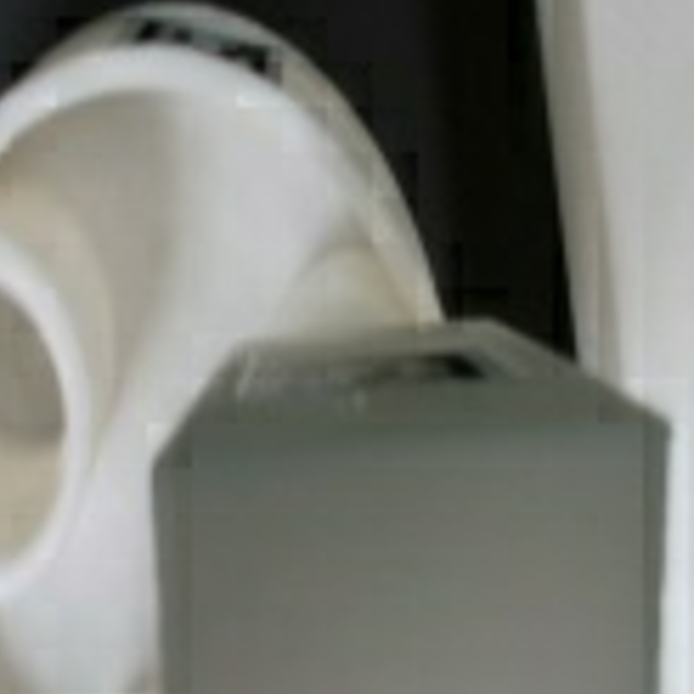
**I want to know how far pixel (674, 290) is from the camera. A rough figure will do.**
13 centimetres, roughly.

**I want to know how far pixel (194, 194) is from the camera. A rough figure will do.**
14 centimetres, roughly.

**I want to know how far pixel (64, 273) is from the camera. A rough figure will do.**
13 centimetres, roughly.

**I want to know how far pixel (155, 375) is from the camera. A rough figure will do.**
15 centimetres, roughly.

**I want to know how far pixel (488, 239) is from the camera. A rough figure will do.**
15 centimetres, roughly.

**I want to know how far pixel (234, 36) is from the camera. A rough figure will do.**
14 centimetres, roughly.

